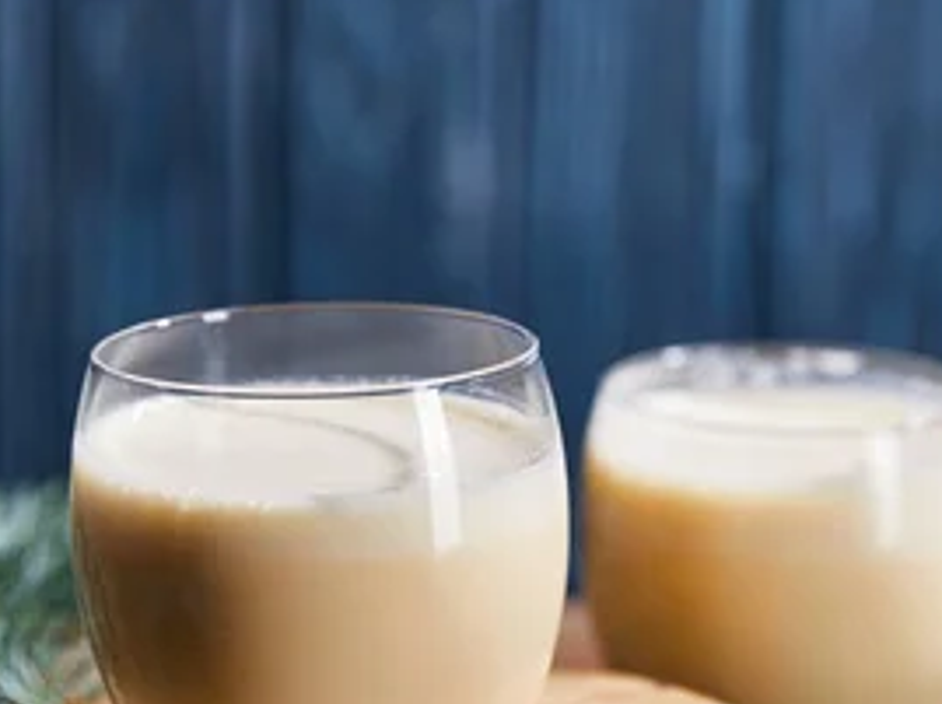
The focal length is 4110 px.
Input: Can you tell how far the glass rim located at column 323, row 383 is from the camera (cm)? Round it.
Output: Approximately 77 cm
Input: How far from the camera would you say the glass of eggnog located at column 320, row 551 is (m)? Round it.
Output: Approximately 0.69 m
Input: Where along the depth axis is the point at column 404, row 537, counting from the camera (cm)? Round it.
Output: Approximately 70 cm
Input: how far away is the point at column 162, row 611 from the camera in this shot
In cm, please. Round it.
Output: Approximately 71 cm
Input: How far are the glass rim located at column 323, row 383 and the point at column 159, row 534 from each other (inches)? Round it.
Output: Approximately 3 in
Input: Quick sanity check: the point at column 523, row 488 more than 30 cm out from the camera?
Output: Yes
